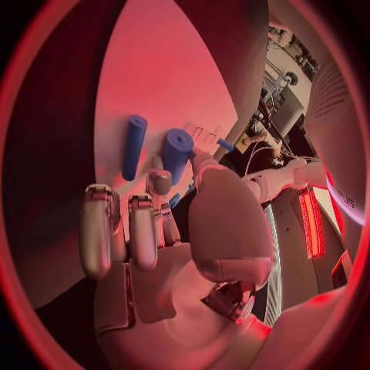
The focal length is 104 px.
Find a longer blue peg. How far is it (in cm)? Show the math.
Pixel: (134, 146)
Edge pixels: (128, 180), (139, 116)
Apparent size = sqrt((139 - 128)**2 + (180 - 116)**2) = 65 px
Physical size ~ 4.8 cm
Depth = focal length * physical size / apparent size = 104 * 4.8 / 65 = 7.7 cm
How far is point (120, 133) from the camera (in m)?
0.071
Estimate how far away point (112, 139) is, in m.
0.068
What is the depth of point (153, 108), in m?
0.079
